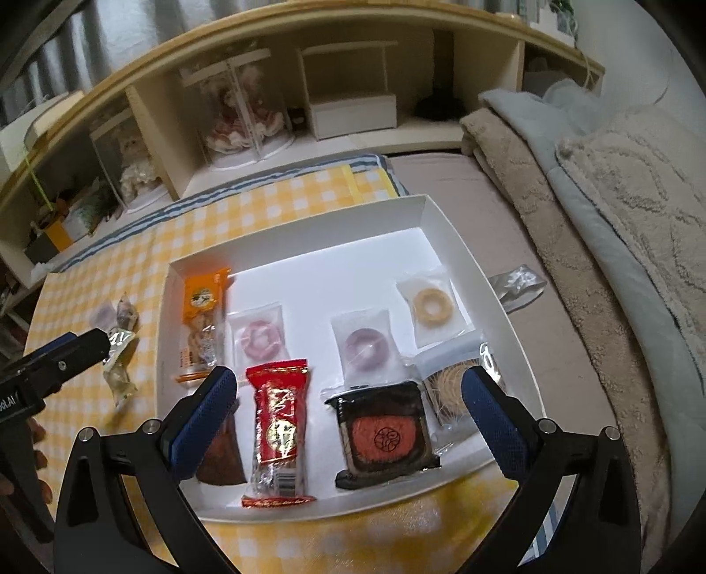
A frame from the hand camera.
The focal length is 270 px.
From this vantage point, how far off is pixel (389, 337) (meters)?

0.250 m.

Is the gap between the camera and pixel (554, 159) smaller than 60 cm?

Yes.

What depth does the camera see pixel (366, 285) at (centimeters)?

28.3 cm.

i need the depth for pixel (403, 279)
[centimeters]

28.4 cm.

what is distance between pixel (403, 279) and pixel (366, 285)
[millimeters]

39 mm.

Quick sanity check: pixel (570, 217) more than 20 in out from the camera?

No.

